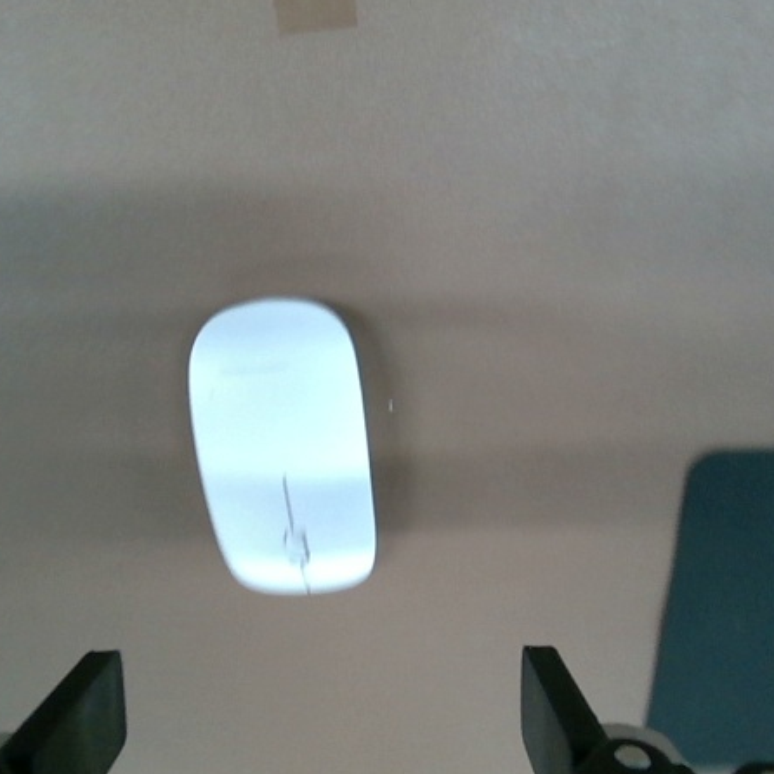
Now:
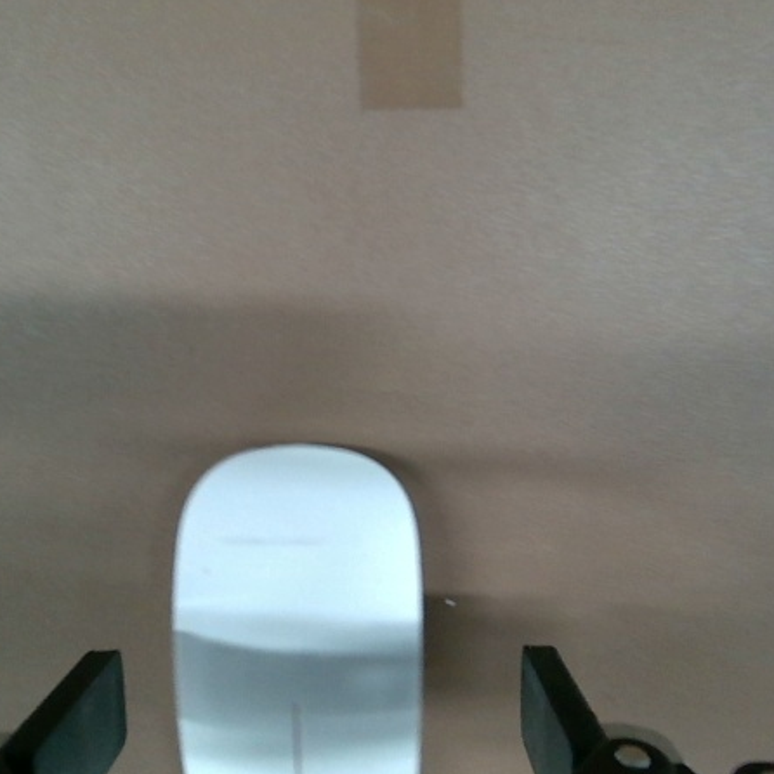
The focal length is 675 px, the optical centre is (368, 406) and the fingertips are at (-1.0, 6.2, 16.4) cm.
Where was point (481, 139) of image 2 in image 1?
[376, 50]
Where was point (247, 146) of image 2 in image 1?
[197, 74]
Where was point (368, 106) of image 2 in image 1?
[285, 32]
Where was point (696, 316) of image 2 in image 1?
[553, 175]
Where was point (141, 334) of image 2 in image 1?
[139, 229]
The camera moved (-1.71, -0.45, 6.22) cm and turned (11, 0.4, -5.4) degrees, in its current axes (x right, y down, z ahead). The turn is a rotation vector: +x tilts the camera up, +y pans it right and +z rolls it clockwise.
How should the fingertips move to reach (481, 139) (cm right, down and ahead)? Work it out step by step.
In image 1: (376, 50)
Lens distortion: small
Without the rotation = (376, 50) rotated by (-11, -0.4, 5.4) degrees = (396, 204)
Shift in x = 396 - 481 = -85 px
Pixels from centre = 396 - 368 = 28 px
Depth = (focal length * move right - pixels from centre * move ahead) / shift = (675 * (-1.71) - 28 * 6.22) / (-85) = (-1154.25 - 174.16) / (-85) = -1328.41 / (-85) = 15.6 cm
Right of the camera = (x - centre x) * depth / focal length = (481 - 368) * 15.6 / 675 = 2.6 cm
Down from the camera = (y - centre y) * depth / focal length = (139 - 406) * 15.6 / 675 = -6.2 cm
Offset = (right, down, depth) - fingertips = (2.6, -6.2, 15.6) - (-1.0, 6.2, 16.4) = (3.6, -12.4, -0.8) cm
Between the fingers? no
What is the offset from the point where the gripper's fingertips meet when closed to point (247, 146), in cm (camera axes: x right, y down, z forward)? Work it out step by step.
In image 1: (197, 74)
Lens distortion: small
Without the rotation = (197, 74) rotated by (-11, -0.4, 5.4) degrees = (228, 209)
Shift in y = 209 - 146 = 63 px
Pixels from centre = 209 - 406 = -197 px
Depth = (focal length * move down - pixels from centre * move ahead) / shift = (675 * (-0.45) - (-197) * 6.22) / 63 = (-303.75 - (-1225.34)) / 63 = 921.59 / 63 = 14.6 cm
Right of the camera = (x - centre x) * depth / focal length = (247 - 368) * 14.6 / 675 = -2.6 cm
Down from the camera = (y - centre y) * depth / focal length = (146 - 406) * 14.6 / 675 = -5.6 cm
Offset = (right, down, depth) - fingertips = (-2.6, -5.6, 14.6) - (-1.0, 6.2, 16.4) = (-1.6, -11.8, -1.8) cm
Between the fingers? no
